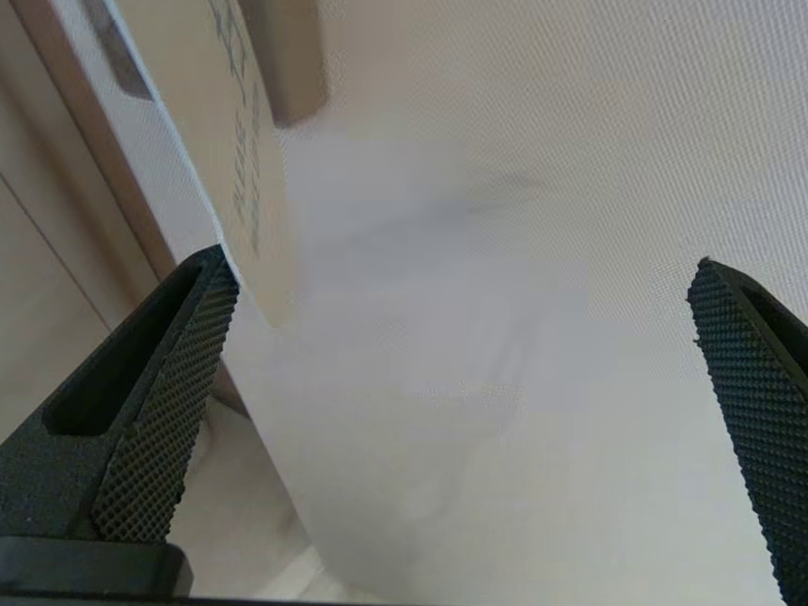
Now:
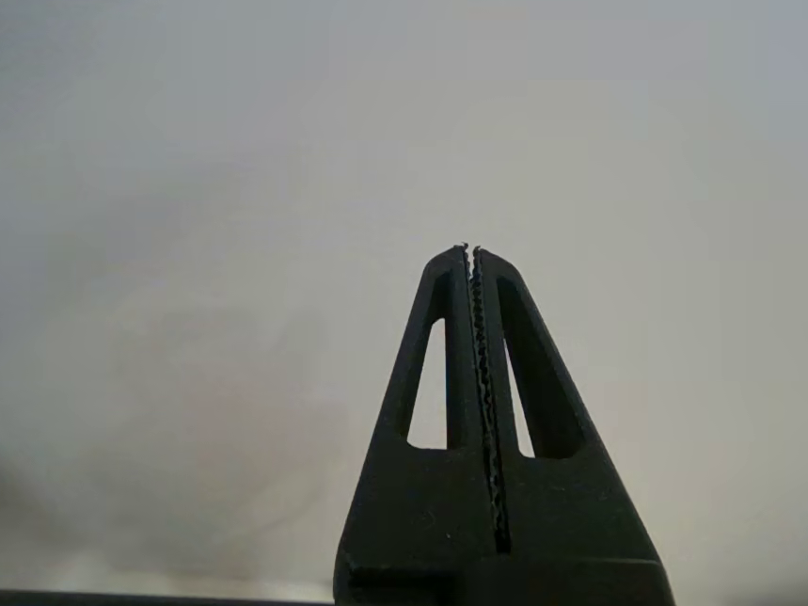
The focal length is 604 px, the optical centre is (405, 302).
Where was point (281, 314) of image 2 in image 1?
[645, 442]
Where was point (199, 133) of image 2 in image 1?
[652, 299]
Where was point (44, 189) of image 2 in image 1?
[480, 311]
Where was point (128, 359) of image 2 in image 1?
[470, 438]
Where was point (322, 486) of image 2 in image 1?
[593, 580]
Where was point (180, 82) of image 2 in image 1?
[657, 262]
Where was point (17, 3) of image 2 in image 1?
[543, 192]
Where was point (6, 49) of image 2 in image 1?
[511, 218]
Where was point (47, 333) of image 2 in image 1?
[411, 403]
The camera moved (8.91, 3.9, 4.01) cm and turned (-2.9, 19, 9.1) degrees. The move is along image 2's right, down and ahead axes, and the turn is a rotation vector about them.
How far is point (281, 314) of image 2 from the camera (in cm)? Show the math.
Match in image 1: (645, 442)
Lens distortion: small
With the camera's turn undone = (645, 442) rotated by (2.9, -19, -9.1) degrees = (448, 380)
Disparity in x = 448 - 281 = 167 px
Pixels from centre = 448 - 405 = 43 px
Depth = (focal length × move right - pixels from centre × move ahead) / disparity = (604 × 8.91 - 43 × 4.01) / 167 = (5381.64 - 172.43) / 167 = 5209.21 / 167 = 31.2 cm
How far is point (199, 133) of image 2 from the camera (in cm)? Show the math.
Match in image 1: (652, 299)
Lens distortion: small
With the camera's turn undone = (652, 299) rotated by (2.9, -19, -9.1) degrees = (435, 249)
Disparity in x = 435 - 199 = 236 px
Pixels from centre = 435 - 405 = 30 px
Depth = (focal length × move right - pixels from centre × move ahead) / disparity = (604 × 8.91 - 30 × 4.01) / 236 = (5381.64 - 120.3) / 236 = 5261.34 / 236 = 22.3 cm
